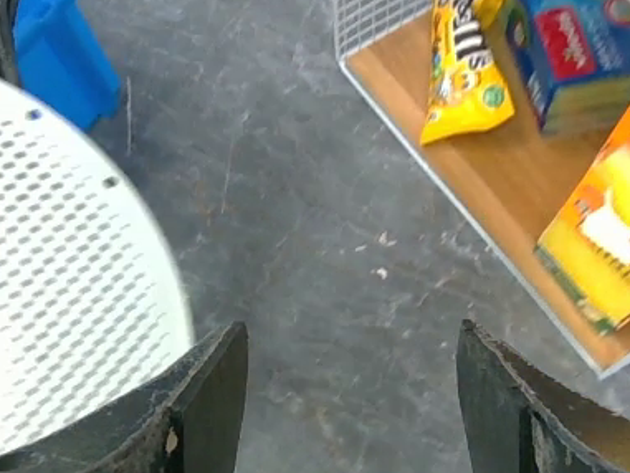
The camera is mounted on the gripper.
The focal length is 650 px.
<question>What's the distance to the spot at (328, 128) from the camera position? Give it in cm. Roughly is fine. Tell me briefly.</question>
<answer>Seen from the camera, the spot at (328, 128) lies at a depth of 49 cm.</answer>
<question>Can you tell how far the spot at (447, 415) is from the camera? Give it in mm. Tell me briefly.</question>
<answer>Seen from the camera, the spot at (447, 415) lies at a depth of 401 mm.</answer>
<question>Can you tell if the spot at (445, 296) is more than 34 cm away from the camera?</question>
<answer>Yes.</answer>
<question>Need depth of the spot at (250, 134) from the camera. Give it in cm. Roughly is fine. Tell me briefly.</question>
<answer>The spot at (250, 134) lies at roughly 49 cm from the camera.</answer>
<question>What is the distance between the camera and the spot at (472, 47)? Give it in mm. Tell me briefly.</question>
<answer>The distance from the camera to the spot at (472, 47) is 446 mm.</answer>
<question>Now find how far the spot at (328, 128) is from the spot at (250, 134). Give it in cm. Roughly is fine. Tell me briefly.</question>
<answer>Measured point to point, the spot at (250, 134) and the spot at (328, 128) are 6 cm apart.</answer>
